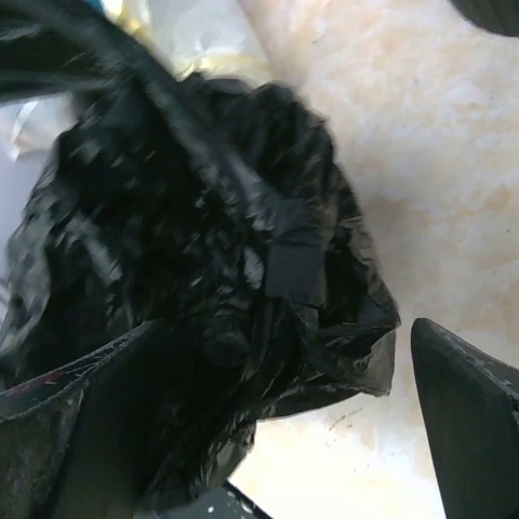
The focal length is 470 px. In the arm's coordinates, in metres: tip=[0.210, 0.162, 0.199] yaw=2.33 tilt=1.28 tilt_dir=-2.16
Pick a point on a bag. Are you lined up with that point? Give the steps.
Bag: at (226, 253)
Spot straight below the gripper: (289, 327)
Gap right in the picture ~ -0.008 m
Gap up in the picture ~ 0.020 m
Picture right, in the arm's axes = (cos(yaw), sin(yaw)) = (cos(2.33), sin(2.33)) = (-0.688, 0.725)
Picture up, in the arm's axes = (-sin(yaw), cos(yaw)) = (-0.725, -0.688)
Move = gap right * picture right + gap up * picture up = -0.008 * (-0.688, 0.725) + 0.020 * (-0.725, -0.688) = (-0.009, -0.020) m
Goal = tip + move = (0.210, 0.162) + (-0.009, -0.020) = (0.201, 0.142) m
Length of the move = sqrt((-0.009)**2 + (-0.020)**2) = 0.022 m
Lined up (within 0.02 m)? 0.022 >= 0.02, so no
